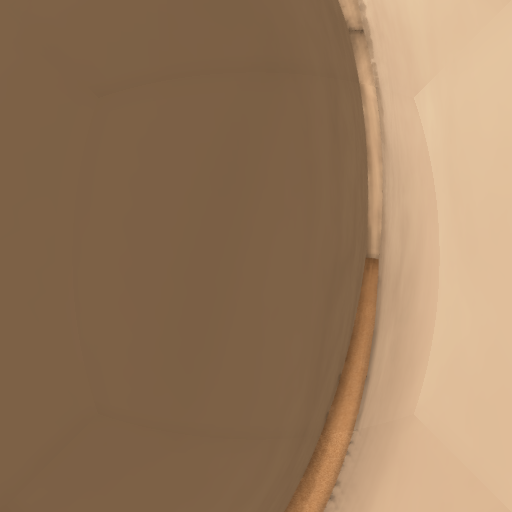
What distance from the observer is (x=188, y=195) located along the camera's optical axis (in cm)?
7.1

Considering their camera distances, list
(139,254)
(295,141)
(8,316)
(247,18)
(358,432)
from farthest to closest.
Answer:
(358,432) → (295,141) → (247,18) → (139,254) → (8,316)

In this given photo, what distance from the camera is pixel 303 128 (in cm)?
16.8

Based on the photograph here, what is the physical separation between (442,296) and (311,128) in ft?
0.760

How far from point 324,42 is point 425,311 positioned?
45.2 cm

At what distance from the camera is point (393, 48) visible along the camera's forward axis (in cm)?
35.3

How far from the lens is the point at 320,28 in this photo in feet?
0.792

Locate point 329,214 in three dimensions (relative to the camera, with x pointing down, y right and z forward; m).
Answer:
(-0.051, 0.091, 0.276)

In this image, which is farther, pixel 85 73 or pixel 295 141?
pixel 295 141

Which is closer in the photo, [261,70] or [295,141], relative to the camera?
[261,70]

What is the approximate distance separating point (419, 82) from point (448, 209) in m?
0.233

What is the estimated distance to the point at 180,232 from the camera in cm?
7.0

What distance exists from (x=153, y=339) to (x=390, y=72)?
2.977ft

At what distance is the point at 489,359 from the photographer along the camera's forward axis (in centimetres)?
8.3

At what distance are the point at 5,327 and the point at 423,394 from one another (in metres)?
0.324

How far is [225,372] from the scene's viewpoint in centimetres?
9.9

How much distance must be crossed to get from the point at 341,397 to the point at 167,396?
1.287 m

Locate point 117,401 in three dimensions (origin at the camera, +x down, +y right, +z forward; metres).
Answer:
(0.042, -0.040, 0.049)

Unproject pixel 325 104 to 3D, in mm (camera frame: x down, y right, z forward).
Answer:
(-191, 88, 243)

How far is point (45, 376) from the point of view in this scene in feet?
0.106

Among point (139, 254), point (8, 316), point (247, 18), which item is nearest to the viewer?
point (8, 316)

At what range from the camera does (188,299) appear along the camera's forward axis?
0.248ft

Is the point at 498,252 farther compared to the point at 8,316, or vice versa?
the point at 498,252
